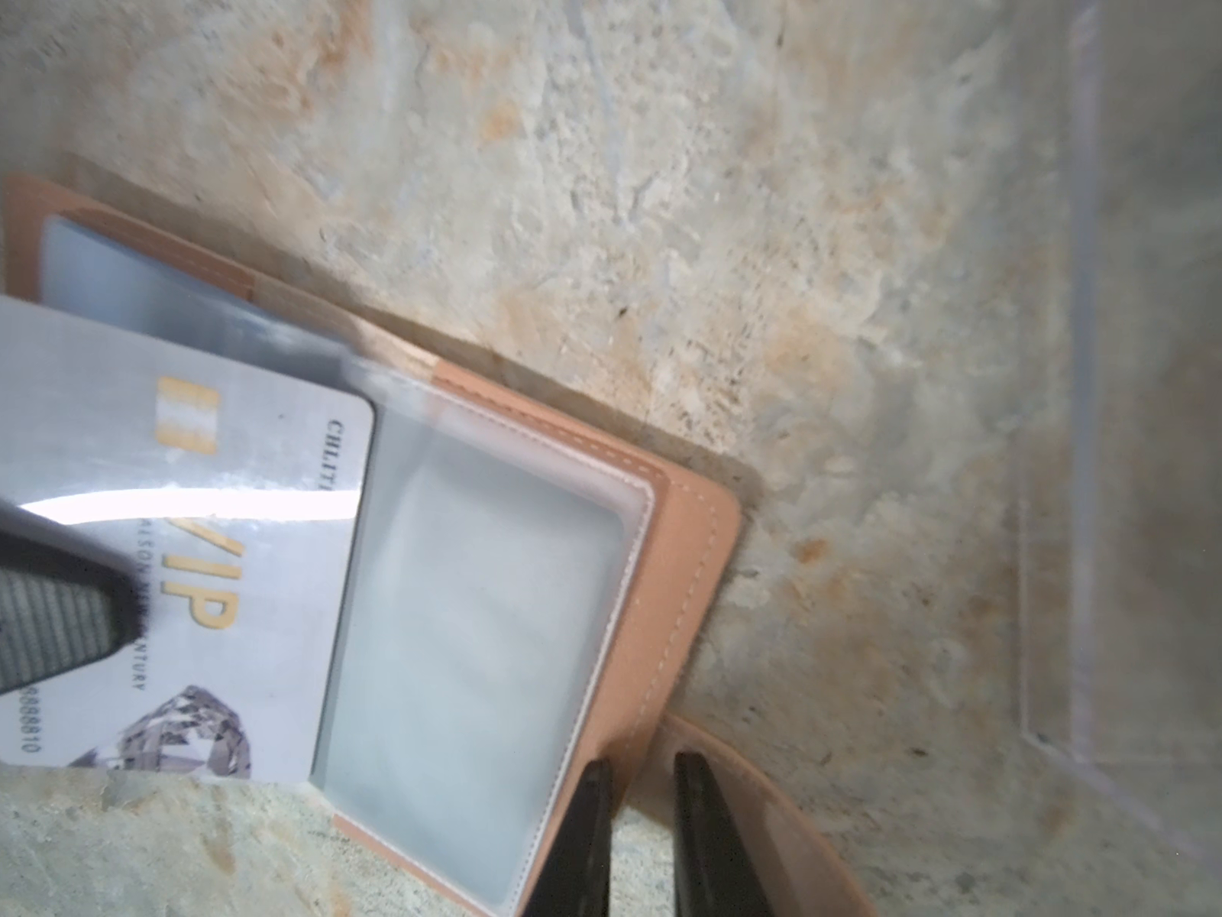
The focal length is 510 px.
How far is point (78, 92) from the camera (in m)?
0.110
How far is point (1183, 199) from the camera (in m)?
0.067
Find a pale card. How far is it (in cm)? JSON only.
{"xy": [252, 634], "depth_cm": 10.7}
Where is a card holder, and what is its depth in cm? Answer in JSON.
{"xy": [688, 571], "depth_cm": 8.9}
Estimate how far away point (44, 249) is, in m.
0.097
